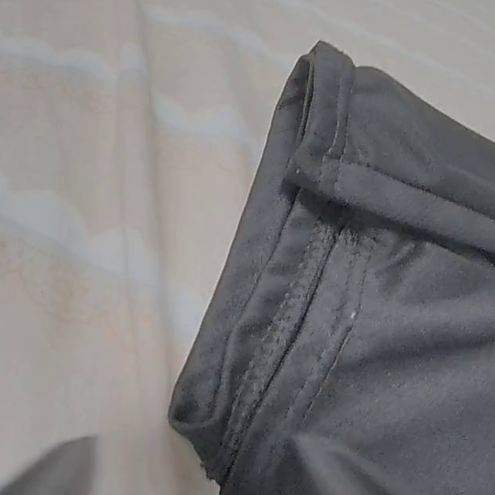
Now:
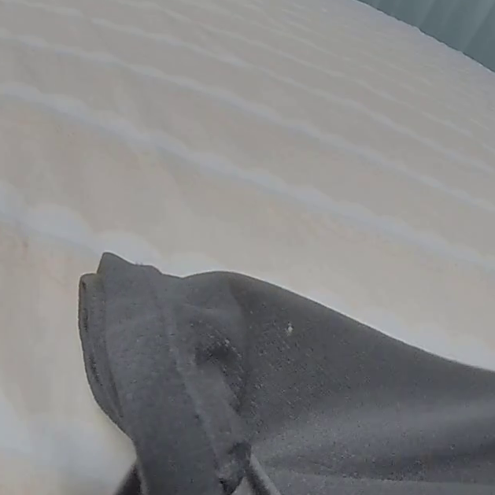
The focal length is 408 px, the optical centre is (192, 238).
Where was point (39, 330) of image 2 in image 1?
[255, 94]
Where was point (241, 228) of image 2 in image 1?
[377, 66]
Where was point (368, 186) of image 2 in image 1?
[468, 62]
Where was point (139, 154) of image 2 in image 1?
[295, 13]
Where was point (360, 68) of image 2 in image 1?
out of view
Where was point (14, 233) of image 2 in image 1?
[223, 44]
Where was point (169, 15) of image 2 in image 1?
out of view
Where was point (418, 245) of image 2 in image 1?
out of view
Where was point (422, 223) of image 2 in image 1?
out of view
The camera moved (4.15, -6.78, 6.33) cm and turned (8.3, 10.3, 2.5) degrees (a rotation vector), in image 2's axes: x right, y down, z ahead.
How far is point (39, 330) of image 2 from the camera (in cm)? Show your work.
Same point in image 1: (255, 94)
Lens distortion: too large to triangulate
Depth by eye ≈ 12.3 cm
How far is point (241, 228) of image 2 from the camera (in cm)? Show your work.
Same point in image 1: (377, 66)
Lens distortion: too large to triangulate
Depth by eye ≈ 18.3 cm
